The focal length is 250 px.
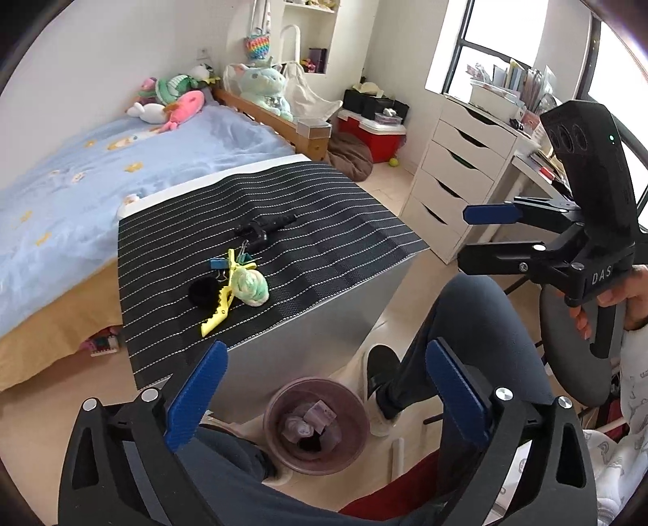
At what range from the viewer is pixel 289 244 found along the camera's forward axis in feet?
1.042

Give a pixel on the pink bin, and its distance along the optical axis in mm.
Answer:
[318, 425], 549 mm

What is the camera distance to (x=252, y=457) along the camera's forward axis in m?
0.288

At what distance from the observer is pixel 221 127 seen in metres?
0.724

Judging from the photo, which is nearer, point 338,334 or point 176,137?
point 338,334

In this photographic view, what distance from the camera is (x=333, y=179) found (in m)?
0.453

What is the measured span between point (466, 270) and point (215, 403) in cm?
37.8

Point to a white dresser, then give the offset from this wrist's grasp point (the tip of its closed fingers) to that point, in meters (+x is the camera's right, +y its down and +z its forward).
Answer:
[458, 178], offset (0.530, -0.423, 0.726)

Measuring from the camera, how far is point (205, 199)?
363 millimetres

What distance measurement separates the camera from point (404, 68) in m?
1.221

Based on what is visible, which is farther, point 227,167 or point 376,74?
point 376,74

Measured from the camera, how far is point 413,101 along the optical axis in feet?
4.375

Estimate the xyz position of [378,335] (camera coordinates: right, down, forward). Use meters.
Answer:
(0.169, 0.203, 0.799)

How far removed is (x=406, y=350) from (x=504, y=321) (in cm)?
55.3

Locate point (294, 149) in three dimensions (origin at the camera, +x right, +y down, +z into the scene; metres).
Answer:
(-0.082, -0.314, 0.567)

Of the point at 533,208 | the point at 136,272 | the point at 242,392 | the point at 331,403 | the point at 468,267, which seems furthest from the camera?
the point at 331,403

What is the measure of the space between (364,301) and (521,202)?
24.8cm

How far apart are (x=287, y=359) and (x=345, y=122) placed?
1.645 m

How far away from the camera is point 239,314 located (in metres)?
0.248
